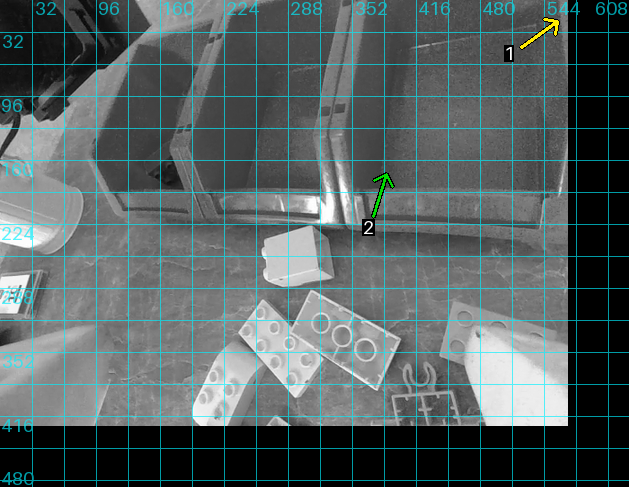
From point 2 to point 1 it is 5 inches.
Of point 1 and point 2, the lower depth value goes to point 1.
